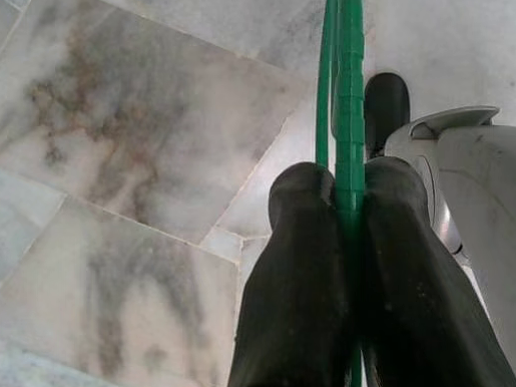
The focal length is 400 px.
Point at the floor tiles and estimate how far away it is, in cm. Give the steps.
Location: (120, 98)
Endpoints: (100, 206), (168, 28)
Apparent span = √((168 - 100)² + (206 - 28)²) = 191 px
Real span ≈ 31.7 cm
Distance = focal length × real span / apparent span = 400 × 31.7 / 191 = 66.4 cm
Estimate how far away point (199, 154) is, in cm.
64.4
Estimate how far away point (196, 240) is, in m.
0.671
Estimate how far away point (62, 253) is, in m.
0.693
